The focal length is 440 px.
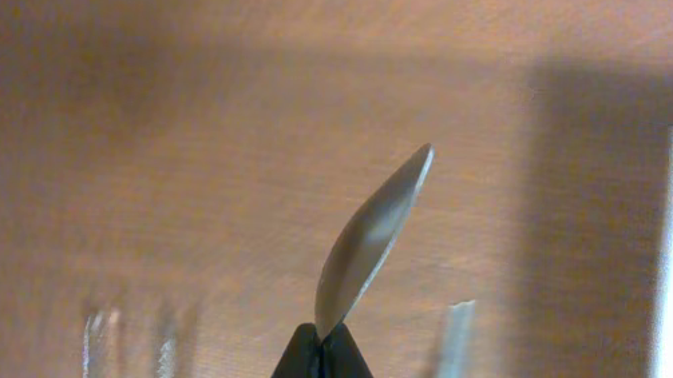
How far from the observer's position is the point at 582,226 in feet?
0.674

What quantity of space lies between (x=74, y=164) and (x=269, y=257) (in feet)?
0.410

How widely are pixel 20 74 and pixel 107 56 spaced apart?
2.23 inches

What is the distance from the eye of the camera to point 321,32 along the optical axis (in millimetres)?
232

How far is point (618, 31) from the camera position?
214 mm

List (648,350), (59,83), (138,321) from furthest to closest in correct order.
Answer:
1. (59,83)
2. (138,321)
3. (648,350)

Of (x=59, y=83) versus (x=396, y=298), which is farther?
(x=59, y=83)

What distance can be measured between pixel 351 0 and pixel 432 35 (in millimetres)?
47

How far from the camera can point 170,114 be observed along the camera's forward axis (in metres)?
0.236

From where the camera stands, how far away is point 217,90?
0.235 m

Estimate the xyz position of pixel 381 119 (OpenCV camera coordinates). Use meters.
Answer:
(0.023, -0.035, 0.222)

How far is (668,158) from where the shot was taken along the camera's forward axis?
8.05 inches

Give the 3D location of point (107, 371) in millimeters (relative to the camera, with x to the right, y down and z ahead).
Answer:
(-121, 97, 224)

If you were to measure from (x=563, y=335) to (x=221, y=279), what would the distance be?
16.7 cm

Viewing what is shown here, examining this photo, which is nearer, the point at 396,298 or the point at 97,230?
the point at 396,298

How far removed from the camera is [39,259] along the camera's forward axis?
236 mm

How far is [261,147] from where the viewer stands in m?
0.228

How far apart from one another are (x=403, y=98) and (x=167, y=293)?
159mm

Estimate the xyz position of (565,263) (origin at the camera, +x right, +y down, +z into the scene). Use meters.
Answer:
(0.107, 0.035, 0.204)

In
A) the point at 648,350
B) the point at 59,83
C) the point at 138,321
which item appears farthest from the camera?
the point at 59,83

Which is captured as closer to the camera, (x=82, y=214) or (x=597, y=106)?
(x=597, y=106)

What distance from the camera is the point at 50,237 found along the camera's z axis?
0.777 feet

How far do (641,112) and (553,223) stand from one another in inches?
2.66
